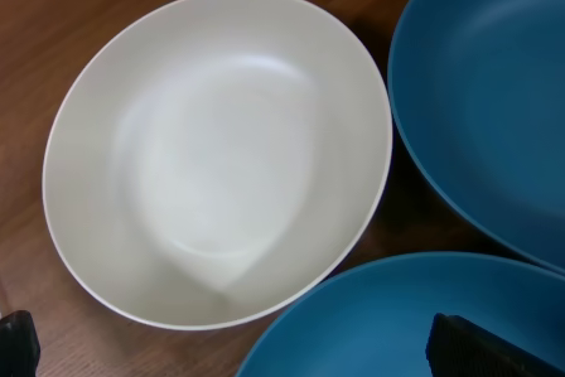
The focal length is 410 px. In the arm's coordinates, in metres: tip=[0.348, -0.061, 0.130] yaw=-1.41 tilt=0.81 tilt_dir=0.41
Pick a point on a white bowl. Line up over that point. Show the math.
White bowl: at (220, 141)
Spot straight below the gripper: (300, 332)
Offset right in the image ≈ -0.053 m
Offset up in the image ≈ 0.121 m
Image right, in the arm's axes = (cos(yaw), sin(yaw)) = (cos(-1.41), sin(-1.41)) = (0.160, -0.987)
Image up, in the arm's axes = (-sin(yaw), cos(yaw)) = (0.987, 0.160)
Move = offset right · image right + offset up · image up = -0.053 · (0.160, -0.987) + 0.121 · (0.987, 0.160) = (0.111, 0.072) m
Target = tip + move = (0.348, -0.061) + (0.111, 0.072) = (0.459, 0.011) m
Distance to move = √(0.111² + 0.072²) = 0.132 m
Lined up already (within 0.02 m)? 0.132 ≥ 0.02, so no
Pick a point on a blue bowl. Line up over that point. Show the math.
Blue bowl: at (520, 63)
Spot straight below the gripper: (300, 332)
Offset right in the image ≈ 0.134 m
Offset up in the image ≈ 0.152 m
Image right, in the arm's axes = (cos(yaw), sin(yaw)) = (cos(-1.41), sin(-1.41)) = (0.160, -0.987)
Image up, in the arm's axes = (-sin(yaw), cos(yaw)) = (0.987, 0.160)
Move = offset right · image right + offset up · image up = 0.134 · (0.160, -0.987) + 0.152 · (0.987, 0.160) = (0.171, -0.108) m
Target = tip + move = (0.348, -0.061) + (0.171, -0.108) = (0.519, -0.169) m
Distance to move = √(0.171² + (-0.108)²) = 0.202 m
Lined up already (within 0.02 m)? 0.202 ≥ 0.02, so no
